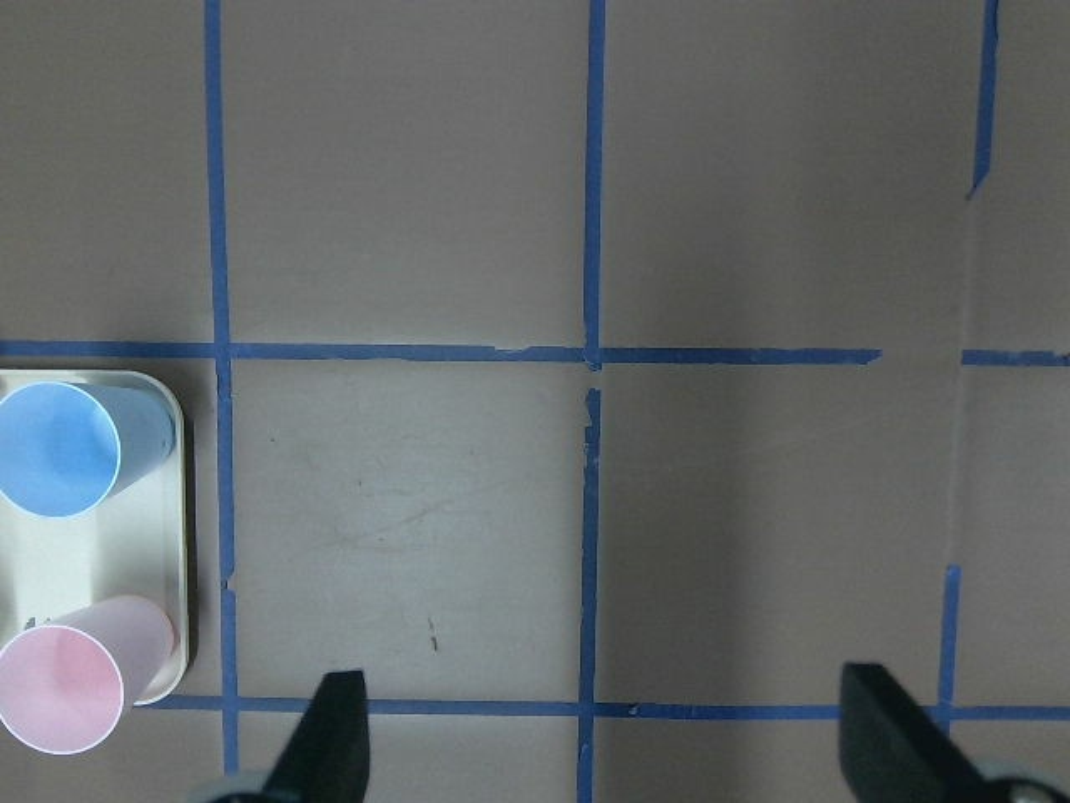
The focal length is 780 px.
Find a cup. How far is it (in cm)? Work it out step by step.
Position in the image: (76, 442)
Edges: (86, 385), (86, 511)
Span in pixels = 511 − 385 = 126 px
Real span ≈ 7.2 cm
Depth = focal length × real span ÷ span in pixels = 780 × 7.2 ÷ 126 = 44.6 cm
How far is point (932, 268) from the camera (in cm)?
48.8
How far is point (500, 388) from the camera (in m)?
0.50
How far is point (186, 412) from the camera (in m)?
0.50
